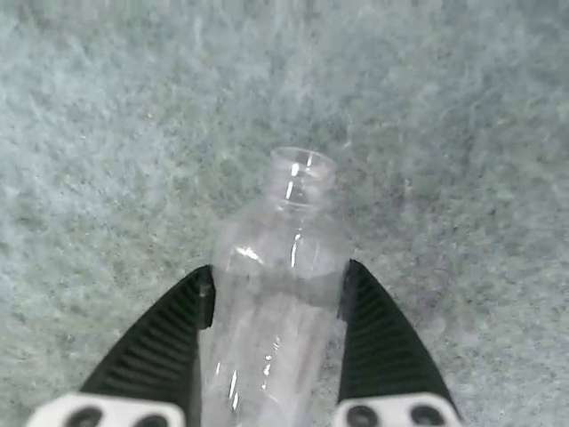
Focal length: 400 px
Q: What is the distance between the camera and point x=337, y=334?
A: 14.8 centimetres
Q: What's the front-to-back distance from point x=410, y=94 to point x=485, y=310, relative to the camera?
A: 3.3 centimetres
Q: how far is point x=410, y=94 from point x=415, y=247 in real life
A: 5.4 centimetres
